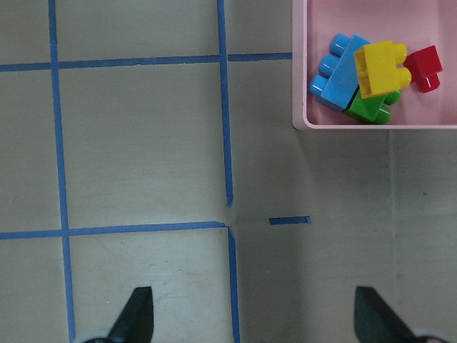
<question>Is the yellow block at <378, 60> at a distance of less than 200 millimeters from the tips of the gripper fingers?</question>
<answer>No</answer>
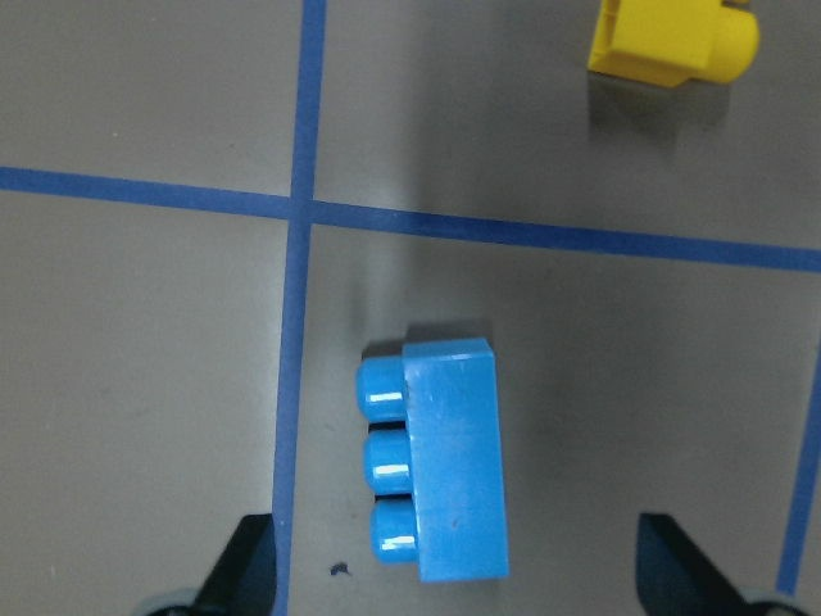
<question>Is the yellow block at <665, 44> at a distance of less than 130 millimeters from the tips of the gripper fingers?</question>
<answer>No</answer>
